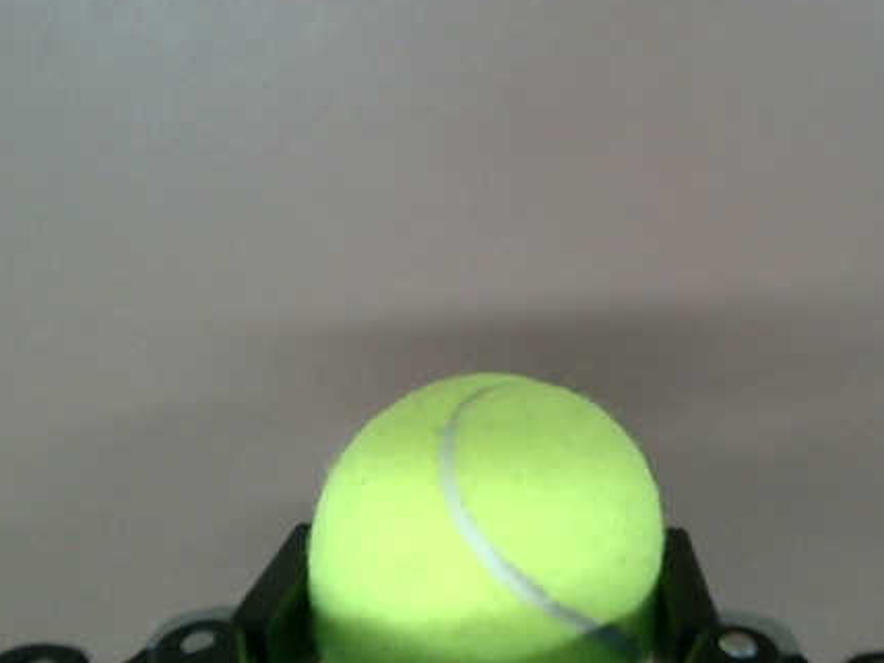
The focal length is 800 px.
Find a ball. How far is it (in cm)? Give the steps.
Position in the image: (486, 538)
Edges: (308, 547), (652, 590)
Apparent size = √((652 − 308)² + (590 − 547)²) = 347 px
Actual size ≈ 5.7 cm
Depth = focal length × actual size / apparent size = 800 × 5.7 / 347 = 13.1 cm
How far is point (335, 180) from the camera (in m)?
0.250
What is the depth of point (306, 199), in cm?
24.9
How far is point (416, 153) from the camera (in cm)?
25.4
